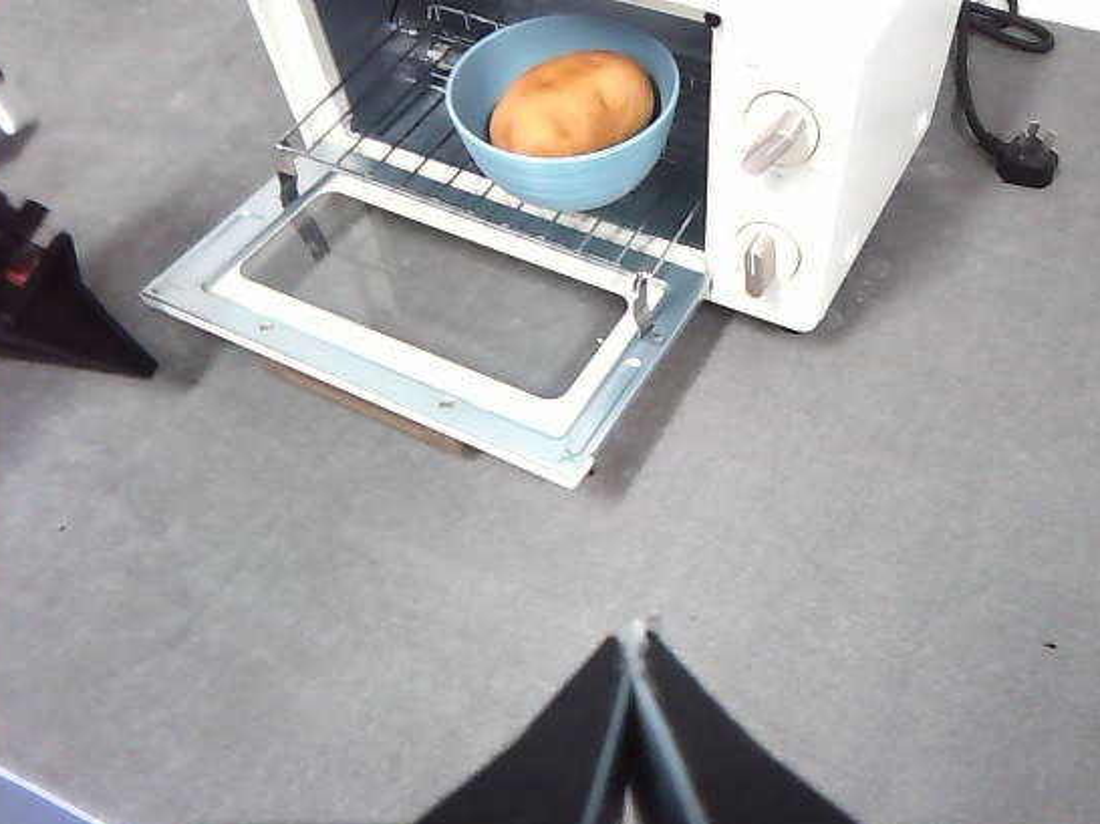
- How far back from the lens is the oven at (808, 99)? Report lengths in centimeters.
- The camera is 39.8 centimeters from the oven at (808, 99).
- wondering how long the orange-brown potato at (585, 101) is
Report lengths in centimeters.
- I'd guess 8.3 centimeters.
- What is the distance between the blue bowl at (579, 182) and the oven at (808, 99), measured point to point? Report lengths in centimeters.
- Looks like 12.0 centimeters.
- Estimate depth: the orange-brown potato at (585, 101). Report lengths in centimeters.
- The orange-brown potato at (585, 101) sits about 45.9 centimeters away.
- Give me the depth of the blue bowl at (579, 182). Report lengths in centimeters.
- 45.5 centimeters.
